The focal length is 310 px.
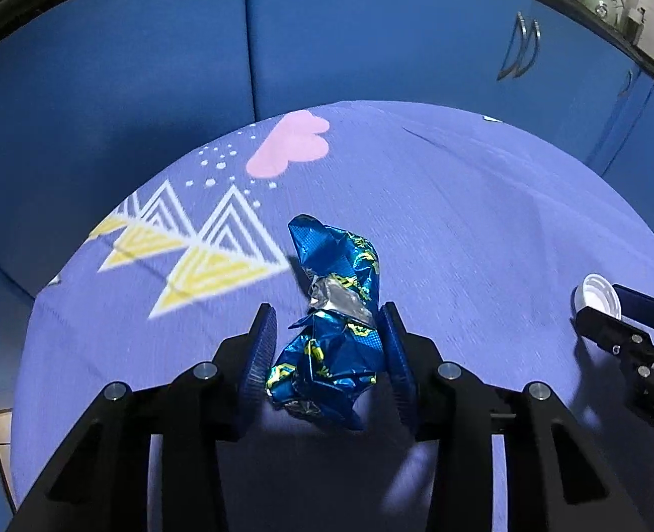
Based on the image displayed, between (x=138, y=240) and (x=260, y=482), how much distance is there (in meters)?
0.139

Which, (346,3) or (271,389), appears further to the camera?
(346,3)

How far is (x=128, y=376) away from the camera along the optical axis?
0.380ft

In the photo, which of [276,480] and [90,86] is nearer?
[276,480]

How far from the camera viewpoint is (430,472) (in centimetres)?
10.5

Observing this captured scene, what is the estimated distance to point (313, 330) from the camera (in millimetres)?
97

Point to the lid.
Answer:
[597,294]

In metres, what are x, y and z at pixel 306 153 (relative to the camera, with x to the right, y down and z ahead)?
(-0.014, -0.076, 0.201)

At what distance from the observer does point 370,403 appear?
12.2 cm

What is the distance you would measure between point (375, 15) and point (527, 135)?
19.4cm

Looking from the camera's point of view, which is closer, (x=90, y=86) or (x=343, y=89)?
(x=90, y=86)

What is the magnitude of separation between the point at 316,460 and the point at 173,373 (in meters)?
0.071

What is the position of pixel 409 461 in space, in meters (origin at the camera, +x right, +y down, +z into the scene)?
(0.034, 0.082, 0.108)

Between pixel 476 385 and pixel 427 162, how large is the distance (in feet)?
0.583

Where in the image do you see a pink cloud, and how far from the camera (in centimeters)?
(291, 151), 20.2 centimeters

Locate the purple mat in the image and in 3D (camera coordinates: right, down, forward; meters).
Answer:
(479,219), at (0.099, -0.029, 0.182)

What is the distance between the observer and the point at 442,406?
6.6cm

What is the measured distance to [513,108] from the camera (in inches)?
16.16

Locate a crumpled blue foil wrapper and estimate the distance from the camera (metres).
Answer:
(336, 319), 0.101 metres

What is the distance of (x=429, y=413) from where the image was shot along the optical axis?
0.064 metres

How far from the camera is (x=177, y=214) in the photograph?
166 mm
